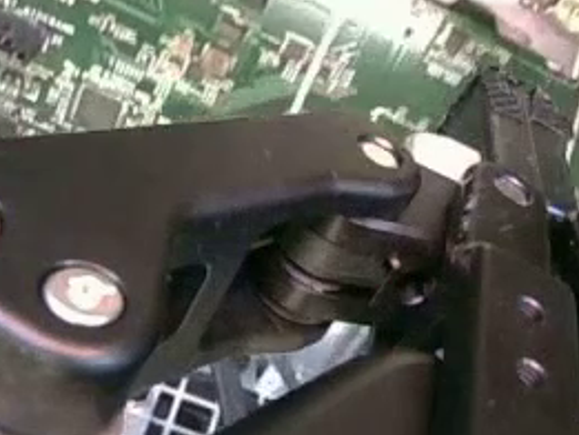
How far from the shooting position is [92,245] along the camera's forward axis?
79mm

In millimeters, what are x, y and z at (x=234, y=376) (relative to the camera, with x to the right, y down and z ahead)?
(-13, 39, 226)

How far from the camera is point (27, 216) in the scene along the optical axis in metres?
0.078

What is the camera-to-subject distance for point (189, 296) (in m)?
0.098

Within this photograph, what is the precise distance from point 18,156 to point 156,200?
0.013 m

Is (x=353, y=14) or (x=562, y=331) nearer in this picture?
(x=562, y=331)

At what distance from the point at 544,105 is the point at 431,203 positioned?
4.9 cm

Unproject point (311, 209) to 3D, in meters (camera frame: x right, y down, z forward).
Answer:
(0.003, -0.001, 0.102)

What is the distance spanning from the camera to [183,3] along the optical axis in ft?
0.734

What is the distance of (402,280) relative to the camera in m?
0.112

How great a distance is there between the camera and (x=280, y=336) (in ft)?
0.358

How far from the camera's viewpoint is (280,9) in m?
0.220

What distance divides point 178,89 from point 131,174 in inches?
6.01

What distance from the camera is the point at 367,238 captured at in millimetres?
108

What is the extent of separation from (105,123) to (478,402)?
190mm

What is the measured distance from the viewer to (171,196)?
0.089 metres

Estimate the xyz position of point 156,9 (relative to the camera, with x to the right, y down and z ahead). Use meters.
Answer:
(-0.032, -0.052, 0.226)

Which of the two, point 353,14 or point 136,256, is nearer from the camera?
point 136,256
